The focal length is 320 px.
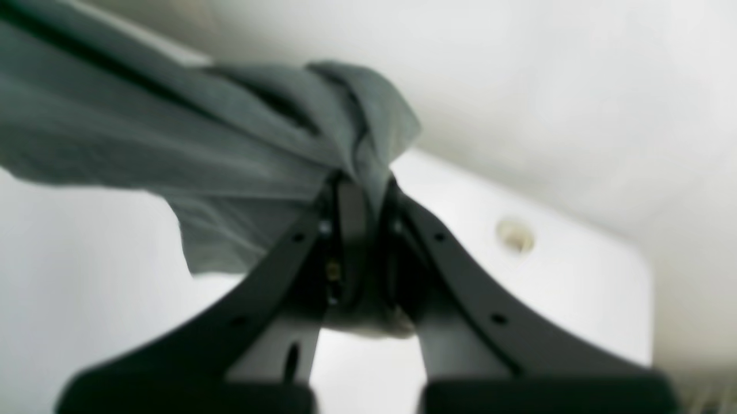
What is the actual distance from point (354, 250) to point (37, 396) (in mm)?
452

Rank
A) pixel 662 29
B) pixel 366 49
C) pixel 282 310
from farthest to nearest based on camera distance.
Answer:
1. pixel 366 49
2. pixel 662 29
3. pixel 282 310

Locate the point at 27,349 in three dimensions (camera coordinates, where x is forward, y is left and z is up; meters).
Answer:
(0.338, 0.375, -0.156)

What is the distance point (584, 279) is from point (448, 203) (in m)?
0.23

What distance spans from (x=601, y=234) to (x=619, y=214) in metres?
0.05

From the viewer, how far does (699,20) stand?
11.87 inches

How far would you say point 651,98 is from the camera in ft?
1.21

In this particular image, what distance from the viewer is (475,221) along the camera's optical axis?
0.48 m

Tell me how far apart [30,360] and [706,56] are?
0.79m

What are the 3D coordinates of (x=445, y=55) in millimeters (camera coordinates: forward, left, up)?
(429, -104, 207)

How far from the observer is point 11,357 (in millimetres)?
333

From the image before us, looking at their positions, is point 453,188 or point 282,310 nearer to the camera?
point 282,310

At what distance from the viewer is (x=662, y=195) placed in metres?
0.46

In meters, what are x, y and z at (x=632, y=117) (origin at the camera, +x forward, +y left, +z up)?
(0.395, -0.332, 0.114)

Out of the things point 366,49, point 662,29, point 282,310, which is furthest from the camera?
point 366,49

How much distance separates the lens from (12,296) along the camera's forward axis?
1.170ft

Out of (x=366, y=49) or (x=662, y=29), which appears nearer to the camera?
(x=662, y=29)

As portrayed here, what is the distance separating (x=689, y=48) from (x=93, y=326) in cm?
71.5

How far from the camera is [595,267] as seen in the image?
481 mm

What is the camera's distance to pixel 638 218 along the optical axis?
51.1 centimetres

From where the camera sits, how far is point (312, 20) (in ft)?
1.54

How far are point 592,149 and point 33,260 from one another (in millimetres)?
744
